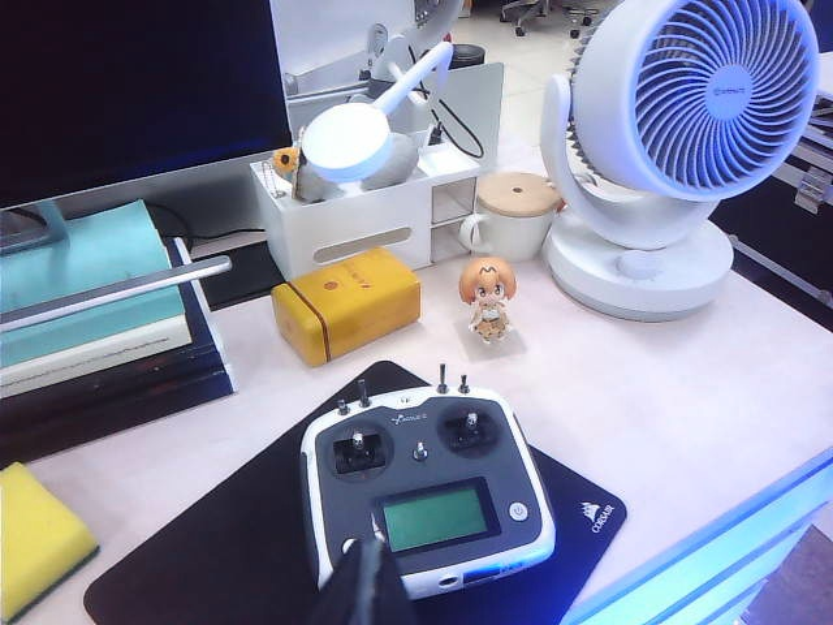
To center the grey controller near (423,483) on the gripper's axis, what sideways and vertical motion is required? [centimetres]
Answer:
Go 0.4 cm right and 23.8 cm down.
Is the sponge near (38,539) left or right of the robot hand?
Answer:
Looks like left.
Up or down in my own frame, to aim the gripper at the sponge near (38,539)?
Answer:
The gripper should go down.
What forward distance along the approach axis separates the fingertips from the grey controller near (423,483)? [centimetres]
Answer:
Roughly 25.3 cm.
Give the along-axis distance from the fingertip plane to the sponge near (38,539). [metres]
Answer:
About 0.222 m.
